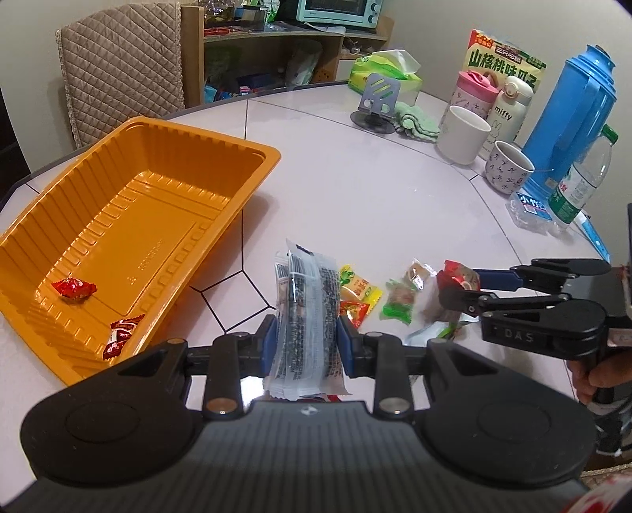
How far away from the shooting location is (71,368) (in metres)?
0.126

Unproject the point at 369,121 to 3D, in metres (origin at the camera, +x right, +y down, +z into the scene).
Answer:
(0.114, -0.238, 0.505)

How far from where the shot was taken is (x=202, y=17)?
0.618m

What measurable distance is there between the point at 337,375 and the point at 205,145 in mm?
270

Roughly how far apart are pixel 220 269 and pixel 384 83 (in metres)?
0.415

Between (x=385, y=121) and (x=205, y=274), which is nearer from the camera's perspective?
(x=205, y=274)

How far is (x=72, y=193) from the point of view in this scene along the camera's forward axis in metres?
0.239

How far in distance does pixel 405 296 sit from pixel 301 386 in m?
0.157

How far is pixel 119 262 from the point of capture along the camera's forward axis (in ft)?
0.821

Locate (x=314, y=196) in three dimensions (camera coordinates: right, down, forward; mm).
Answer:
(7, -64, 352)

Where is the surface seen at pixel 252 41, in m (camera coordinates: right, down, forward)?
(-0.264, -0.983, 1.120)

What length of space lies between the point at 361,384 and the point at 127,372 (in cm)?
19.2

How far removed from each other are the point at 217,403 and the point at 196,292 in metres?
0.206

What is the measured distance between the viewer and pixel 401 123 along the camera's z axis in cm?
47.6

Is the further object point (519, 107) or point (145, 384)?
point (519, 107)

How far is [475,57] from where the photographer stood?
0.473 meters

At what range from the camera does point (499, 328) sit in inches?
6.16

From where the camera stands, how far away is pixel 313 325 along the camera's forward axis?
146mm

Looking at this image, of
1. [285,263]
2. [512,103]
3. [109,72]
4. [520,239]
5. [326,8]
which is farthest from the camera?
[326,8]

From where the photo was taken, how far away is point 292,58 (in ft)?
3.822

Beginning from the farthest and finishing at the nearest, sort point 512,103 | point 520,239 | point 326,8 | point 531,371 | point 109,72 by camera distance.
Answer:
point 326,8, point 109,72, point 512,103, point 520,239, point 531,371

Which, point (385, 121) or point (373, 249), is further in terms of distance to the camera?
point (385, 121)

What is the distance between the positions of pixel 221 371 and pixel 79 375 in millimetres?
130
